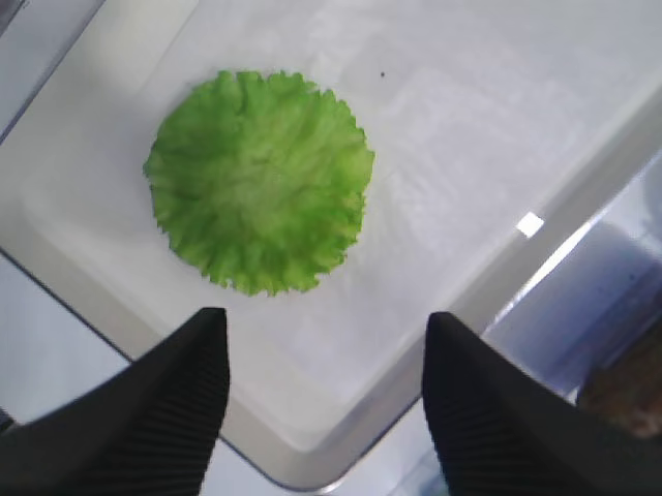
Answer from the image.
How far off is the spot at pixel <262, 114> from the spot at pixel <542, 40>? Give it in cm.

14.8 centimetres

What's the depth of the spot at pixel <374, 72> in this frame? Give it in cm.

26.9 centimetres

Give the depth of the spot at pixel <515, 355> relative to the camera. Give it in cm.

27.9 centimetres

